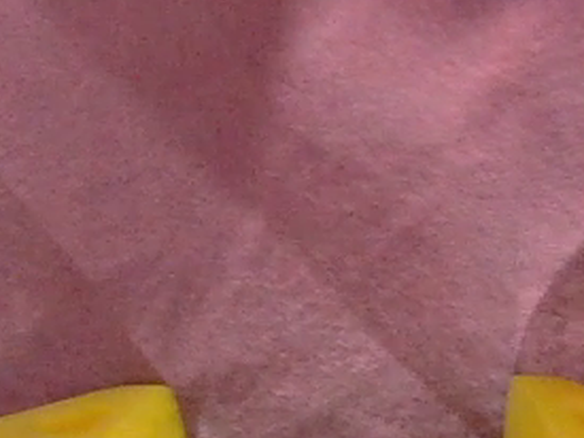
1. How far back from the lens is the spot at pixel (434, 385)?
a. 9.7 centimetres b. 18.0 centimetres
a. 9.7 centimetres
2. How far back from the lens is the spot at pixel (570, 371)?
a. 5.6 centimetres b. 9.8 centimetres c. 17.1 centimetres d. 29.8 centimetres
b. 9.8 centimetres
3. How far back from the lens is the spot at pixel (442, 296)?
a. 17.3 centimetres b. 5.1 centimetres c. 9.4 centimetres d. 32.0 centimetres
c. 9.4 centimetres
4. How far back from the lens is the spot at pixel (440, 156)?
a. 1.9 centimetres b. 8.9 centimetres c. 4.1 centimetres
b. 8.9 centimetres
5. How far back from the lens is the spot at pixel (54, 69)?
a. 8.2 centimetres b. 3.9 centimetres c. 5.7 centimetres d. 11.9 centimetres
a. 8.2 centimetres
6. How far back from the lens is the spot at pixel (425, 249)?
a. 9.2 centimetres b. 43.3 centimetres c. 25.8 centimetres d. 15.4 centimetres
a. 9.2 centimetres
